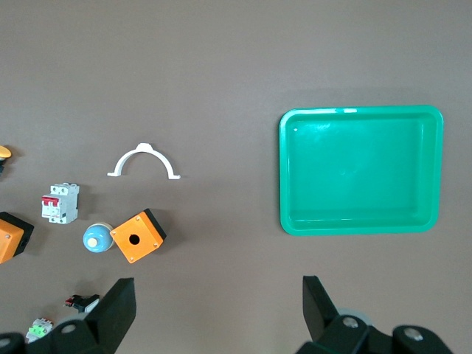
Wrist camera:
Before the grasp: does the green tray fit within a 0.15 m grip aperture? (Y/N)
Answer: N.
